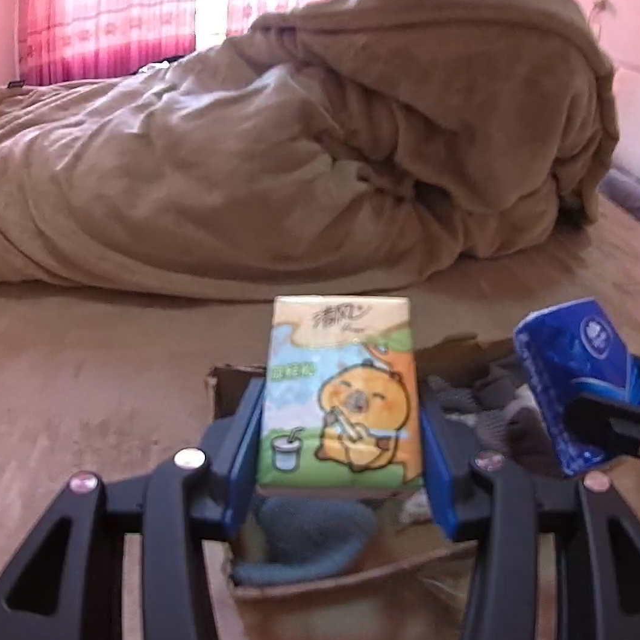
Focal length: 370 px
If the green cartoon tissue pack near [340, 411] tows the blue pack near [568, 346] behind it, which way is the pair heading in the image, right or left? left
To push the green cartoon tissue pack near [340, 411] away from the blue pack near [568, 346], which side of the green cartoon tissue pack near [340, 411] does my hand go on, right or left, from the camera's view? right
